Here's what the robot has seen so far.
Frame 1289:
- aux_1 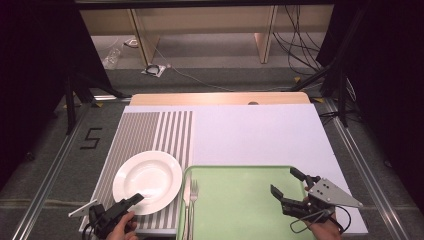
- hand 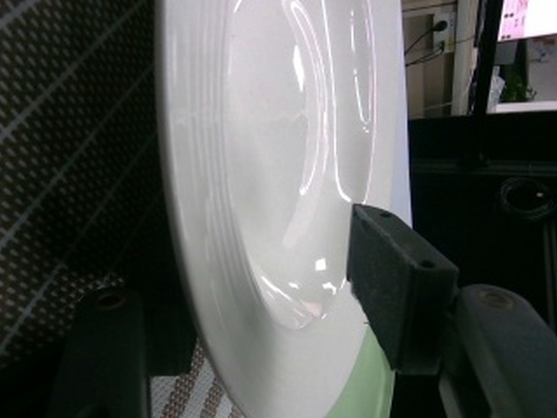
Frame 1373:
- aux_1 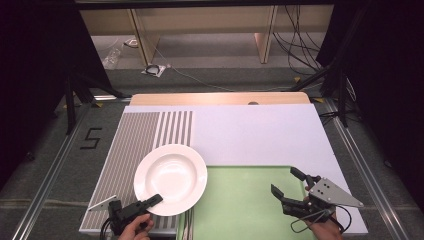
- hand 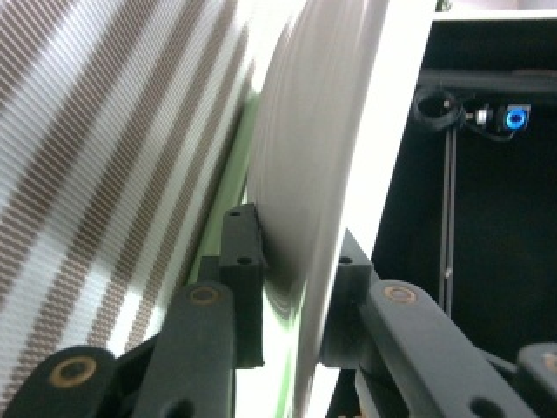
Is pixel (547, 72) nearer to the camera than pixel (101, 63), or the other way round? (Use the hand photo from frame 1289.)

Pixel (101, 63) is nearer.

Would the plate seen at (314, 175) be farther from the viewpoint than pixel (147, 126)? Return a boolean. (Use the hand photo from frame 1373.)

False

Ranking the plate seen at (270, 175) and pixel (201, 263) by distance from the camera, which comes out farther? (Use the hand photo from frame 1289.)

the plate seen at (270, 175)

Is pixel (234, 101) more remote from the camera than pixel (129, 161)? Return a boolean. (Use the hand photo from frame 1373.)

True

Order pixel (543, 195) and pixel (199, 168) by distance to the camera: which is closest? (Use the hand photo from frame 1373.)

Pixel (199, 168) is in front.

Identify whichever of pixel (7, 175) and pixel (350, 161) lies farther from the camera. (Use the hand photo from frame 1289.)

Pixel (350, 161) is more distant.

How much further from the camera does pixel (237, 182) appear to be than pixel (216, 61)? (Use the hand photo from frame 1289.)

By about 2.2 inches.

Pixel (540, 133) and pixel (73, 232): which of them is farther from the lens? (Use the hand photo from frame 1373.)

Pixel (540, 133) is more distant.

